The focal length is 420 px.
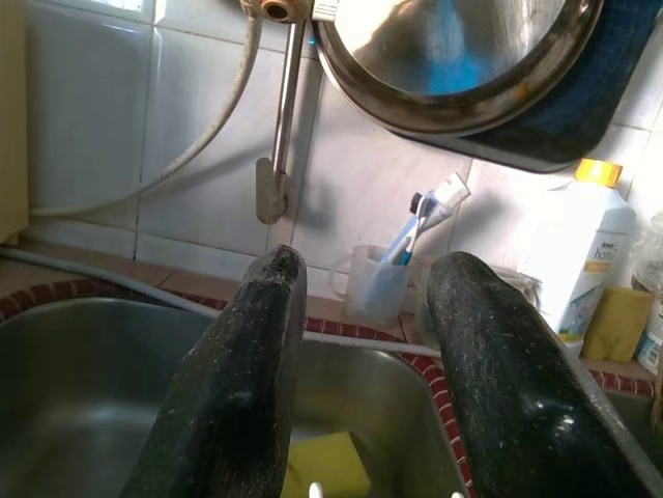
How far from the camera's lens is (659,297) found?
0.48 metres

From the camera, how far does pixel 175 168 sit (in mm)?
460

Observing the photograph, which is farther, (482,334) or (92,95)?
(92,95)

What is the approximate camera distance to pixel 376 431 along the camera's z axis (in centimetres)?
45.4

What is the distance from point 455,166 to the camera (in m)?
0.49

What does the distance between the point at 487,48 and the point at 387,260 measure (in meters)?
0.22

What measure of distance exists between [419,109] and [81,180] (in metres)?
0.39

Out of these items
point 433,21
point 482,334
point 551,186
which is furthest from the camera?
point 551,186

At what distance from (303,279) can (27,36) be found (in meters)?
0.54

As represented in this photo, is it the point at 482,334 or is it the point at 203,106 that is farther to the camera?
the point at 203,106

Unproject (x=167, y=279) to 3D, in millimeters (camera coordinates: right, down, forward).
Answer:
(-191, 43, 485)

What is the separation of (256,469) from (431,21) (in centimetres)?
40.7

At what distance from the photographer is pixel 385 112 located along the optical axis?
43.5 cm

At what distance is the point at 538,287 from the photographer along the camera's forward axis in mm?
442

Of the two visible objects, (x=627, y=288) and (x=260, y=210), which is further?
(x=627, y=288)

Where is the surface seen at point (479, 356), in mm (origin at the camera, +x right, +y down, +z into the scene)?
(25, 20, 72)

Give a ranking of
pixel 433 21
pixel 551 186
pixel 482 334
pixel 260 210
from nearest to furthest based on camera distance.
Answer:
pixel 482 334 < pixel 433 21 < pixel 260 210 < pixel 551 186

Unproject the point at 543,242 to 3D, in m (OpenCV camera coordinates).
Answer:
(0.223, 0.000, 0.440)

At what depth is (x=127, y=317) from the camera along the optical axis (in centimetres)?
44.0

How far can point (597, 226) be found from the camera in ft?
1.31

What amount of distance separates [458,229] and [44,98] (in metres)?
0.50

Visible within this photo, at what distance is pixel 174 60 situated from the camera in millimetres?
462

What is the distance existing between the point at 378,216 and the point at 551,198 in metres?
0.19
